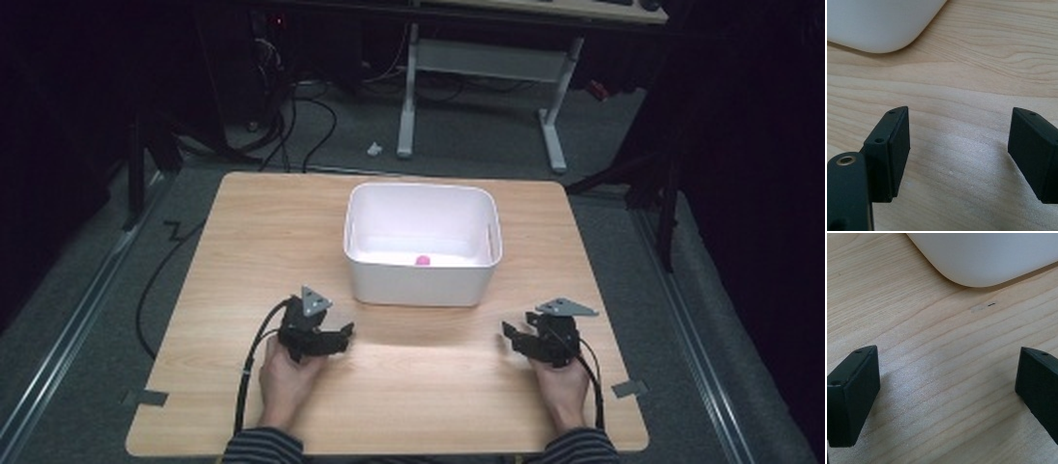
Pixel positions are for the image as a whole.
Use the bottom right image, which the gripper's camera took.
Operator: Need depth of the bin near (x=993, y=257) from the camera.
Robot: 11.6 cm
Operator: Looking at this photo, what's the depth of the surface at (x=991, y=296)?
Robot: 14.0 cm
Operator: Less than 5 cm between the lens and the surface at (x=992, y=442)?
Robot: no
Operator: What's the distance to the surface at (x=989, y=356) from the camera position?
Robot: 11.8 cm
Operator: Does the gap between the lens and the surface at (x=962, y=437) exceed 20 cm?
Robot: no
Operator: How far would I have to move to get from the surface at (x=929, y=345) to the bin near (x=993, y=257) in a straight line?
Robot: 5.9 cm
